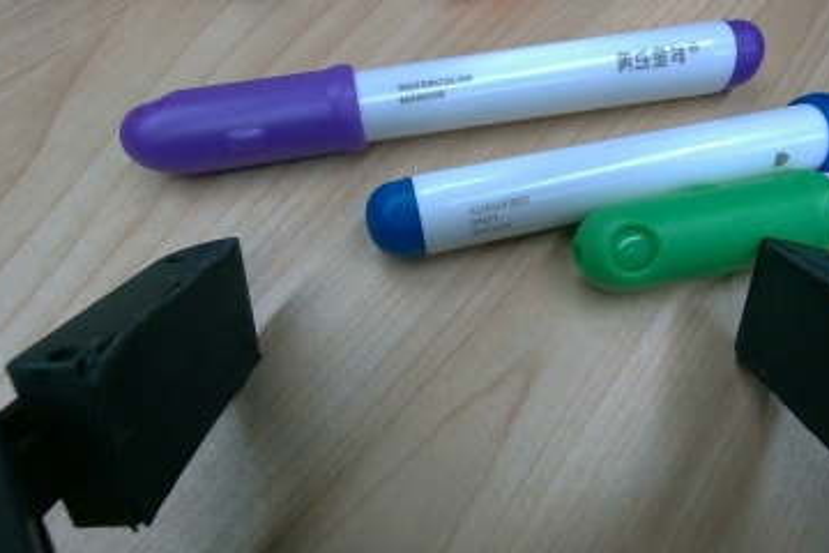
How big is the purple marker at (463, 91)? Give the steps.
True span ≈ 13.4 cm
Edges: (120, 139), (764, 50)
Span in pixels = sqrt((764 - 120)^2 + (139 - 50)^2) = 650 px
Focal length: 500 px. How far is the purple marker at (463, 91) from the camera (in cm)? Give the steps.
Depth = focal length * true span / span in pixels = 500 * 13.4 / 650 = 10.3 cm
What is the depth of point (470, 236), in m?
0.094
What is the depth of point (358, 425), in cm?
9.1
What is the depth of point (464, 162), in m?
0.111
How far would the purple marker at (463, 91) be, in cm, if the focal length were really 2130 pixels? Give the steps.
Depth = focal length * true span / span in pixels = 2130 * 13.4 / 650 = 43.9 cm
